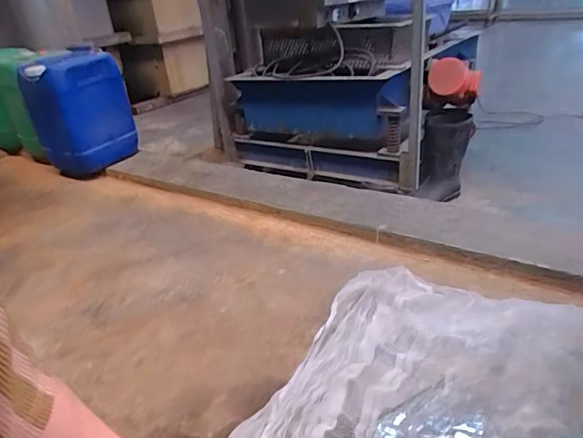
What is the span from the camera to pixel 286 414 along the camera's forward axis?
0.495 metres

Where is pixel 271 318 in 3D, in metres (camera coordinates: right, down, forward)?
(-0.043, 0.213, 0.963)

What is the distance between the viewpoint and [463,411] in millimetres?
562

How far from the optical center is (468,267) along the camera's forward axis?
3.462 feet

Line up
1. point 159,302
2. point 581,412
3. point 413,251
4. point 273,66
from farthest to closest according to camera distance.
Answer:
point 273,66 > point 413,251 > point 159,302 > point 581,412

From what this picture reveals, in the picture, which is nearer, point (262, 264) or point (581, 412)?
point (581, 412)

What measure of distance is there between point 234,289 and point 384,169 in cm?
72.0

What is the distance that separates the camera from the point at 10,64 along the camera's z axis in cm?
167.7

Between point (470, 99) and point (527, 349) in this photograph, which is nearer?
point (527, 349)

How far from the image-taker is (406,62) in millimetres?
1512

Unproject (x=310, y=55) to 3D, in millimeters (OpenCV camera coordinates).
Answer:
(74, -627, 1737)

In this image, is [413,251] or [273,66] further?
[273,66]

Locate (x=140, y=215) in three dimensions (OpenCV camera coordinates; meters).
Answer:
(-0.476, -0.011, 1.422)

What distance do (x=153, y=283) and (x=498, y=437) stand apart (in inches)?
31.67

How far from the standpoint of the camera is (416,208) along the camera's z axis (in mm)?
1242

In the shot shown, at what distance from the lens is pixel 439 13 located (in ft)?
5.652

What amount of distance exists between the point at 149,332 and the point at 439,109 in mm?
1358

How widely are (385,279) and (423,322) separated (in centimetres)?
8.4

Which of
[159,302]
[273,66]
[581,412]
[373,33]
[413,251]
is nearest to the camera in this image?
[581,412]

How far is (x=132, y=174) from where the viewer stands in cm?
164.0

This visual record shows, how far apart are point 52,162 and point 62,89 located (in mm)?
341

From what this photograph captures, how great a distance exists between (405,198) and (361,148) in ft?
1.091

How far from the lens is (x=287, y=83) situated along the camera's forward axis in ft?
4.985
